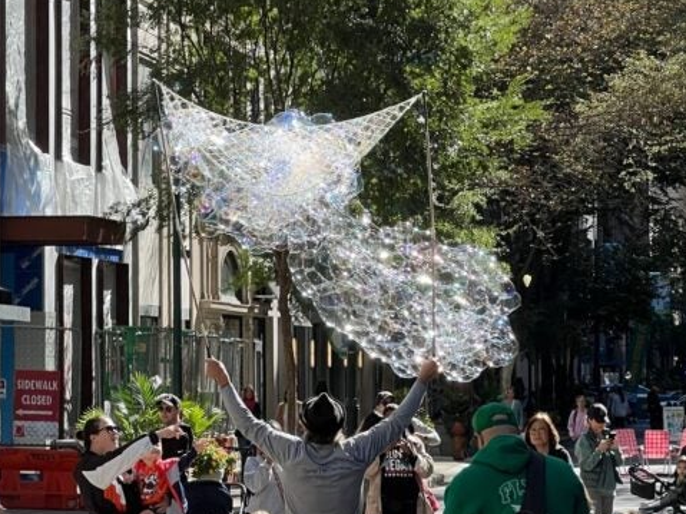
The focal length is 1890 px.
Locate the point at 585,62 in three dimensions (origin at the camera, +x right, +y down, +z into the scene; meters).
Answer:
(5.82, -4.69, 45.46)

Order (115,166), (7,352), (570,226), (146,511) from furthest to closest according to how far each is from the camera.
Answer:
(570,226), (115,166), (7,352), (146,511)

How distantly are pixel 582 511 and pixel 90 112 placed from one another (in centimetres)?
2511

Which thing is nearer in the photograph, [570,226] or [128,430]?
[128,430]

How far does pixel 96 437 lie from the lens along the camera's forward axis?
11.7 meters

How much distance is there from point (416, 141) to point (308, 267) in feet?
31.8

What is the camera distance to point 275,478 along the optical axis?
568 inches

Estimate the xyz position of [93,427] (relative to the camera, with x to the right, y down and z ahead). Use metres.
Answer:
(-1.53, 1.05, 11.67)

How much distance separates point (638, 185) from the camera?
47676 millimetres

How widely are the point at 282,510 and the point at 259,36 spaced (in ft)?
51.2

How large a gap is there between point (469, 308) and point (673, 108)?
89.9 ft

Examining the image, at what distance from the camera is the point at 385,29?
28.5 metres

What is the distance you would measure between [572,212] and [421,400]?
127 feet

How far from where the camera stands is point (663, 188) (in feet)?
169

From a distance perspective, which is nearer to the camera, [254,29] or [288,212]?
[288,212]

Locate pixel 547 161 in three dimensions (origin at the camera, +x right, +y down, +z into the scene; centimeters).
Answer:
(486, -228, 4488)

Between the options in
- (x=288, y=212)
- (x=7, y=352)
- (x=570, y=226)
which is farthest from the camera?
(x=570, y=226)

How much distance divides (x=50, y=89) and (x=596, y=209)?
19891 mm

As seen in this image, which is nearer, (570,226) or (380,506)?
(380,506)

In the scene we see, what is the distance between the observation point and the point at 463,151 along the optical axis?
98.5ft

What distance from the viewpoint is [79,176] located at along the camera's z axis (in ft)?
106

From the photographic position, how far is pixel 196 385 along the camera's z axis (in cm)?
3201

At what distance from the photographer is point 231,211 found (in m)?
19.0
